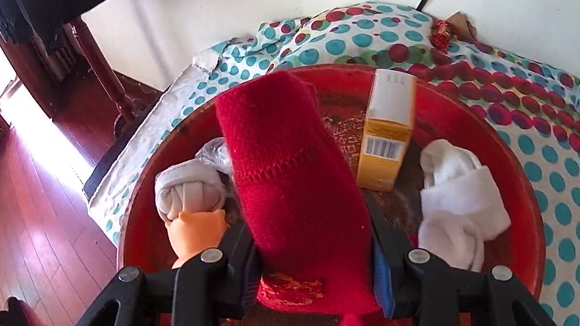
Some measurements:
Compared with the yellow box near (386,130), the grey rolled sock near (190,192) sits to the left in the photo.
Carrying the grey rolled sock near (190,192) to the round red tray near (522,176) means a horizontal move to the right in the frame.
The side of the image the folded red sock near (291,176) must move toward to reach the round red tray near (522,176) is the right.
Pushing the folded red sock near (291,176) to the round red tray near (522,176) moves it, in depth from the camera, farther
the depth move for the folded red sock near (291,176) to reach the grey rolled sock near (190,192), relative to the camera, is farther
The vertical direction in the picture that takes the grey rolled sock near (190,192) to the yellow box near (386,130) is up.
